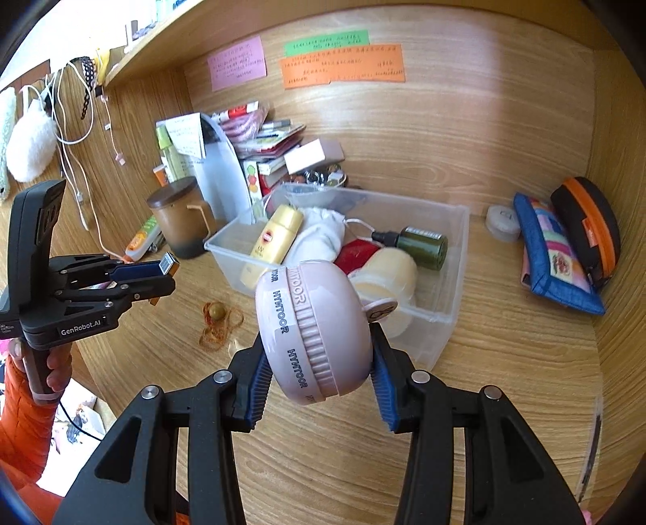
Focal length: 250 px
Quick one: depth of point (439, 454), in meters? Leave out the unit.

0.044

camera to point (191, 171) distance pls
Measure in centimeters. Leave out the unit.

41.4

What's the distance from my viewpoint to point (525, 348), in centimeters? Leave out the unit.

18.0

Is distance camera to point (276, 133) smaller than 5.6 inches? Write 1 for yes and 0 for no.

0

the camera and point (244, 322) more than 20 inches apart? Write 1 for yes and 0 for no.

0

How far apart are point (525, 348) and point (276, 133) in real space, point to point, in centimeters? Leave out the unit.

44.3

